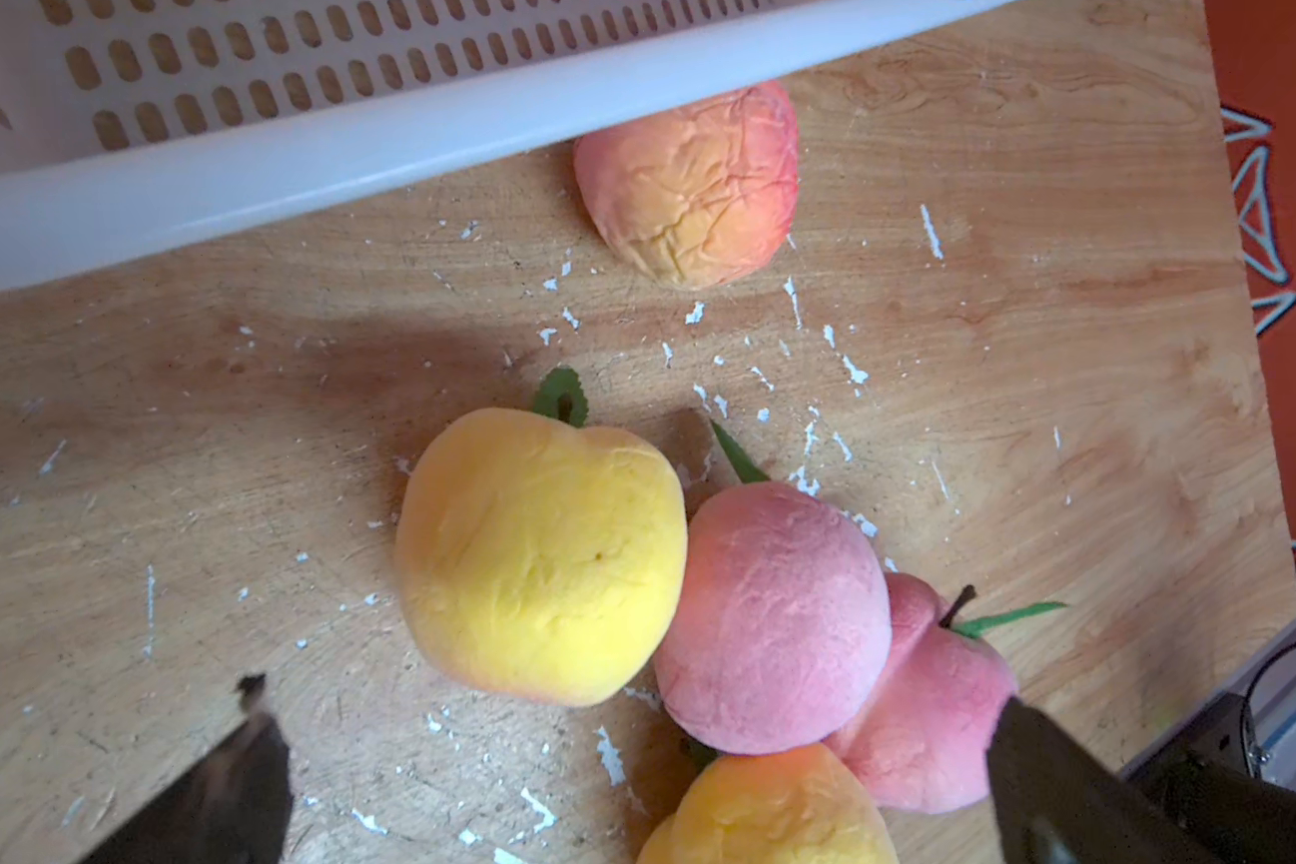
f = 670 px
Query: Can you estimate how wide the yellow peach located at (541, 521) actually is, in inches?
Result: 2.8 inches
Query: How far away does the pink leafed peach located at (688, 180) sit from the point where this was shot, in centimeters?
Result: 19.6 centimeters
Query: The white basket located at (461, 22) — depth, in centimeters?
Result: 22.2 centimeters
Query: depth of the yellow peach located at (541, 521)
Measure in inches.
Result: 6.1 inches
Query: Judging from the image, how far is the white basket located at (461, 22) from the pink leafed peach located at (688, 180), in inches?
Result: 3.7 inches
